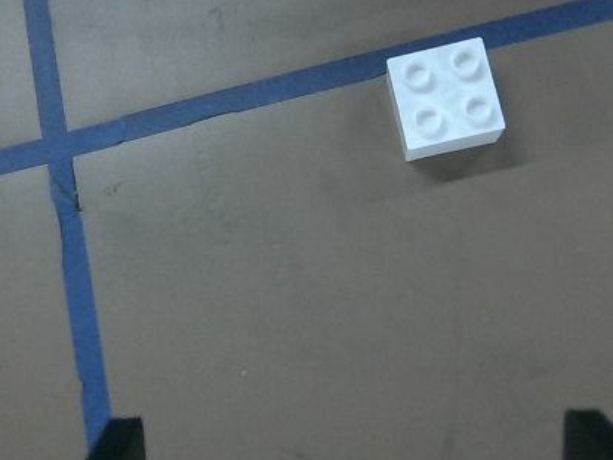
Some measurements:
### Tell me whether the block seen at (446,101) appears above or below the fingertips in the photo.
above

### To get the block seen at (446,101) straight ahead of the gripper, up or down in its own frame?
up

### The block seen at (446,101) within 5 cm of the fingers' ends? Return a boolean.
false

